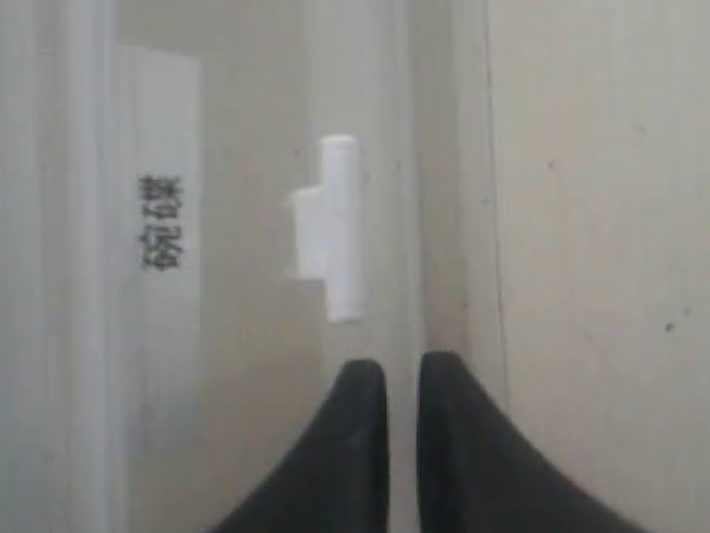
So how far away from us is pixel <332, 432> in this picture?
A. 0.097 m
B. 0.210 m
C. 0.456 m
A
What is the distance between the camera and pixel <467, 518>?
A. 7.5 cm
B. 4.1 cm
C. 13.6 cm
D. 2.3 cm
A
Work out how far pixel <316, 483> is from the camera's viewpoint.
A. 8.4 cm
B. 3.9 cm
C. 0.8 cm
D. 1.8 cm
A
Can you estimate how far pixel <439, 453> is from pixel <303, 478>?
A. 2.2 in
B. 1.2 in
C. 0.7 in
C
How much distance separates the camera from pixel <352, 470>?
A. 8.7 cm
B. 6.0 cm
A
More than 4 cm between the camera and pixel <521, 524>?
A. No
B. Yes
B
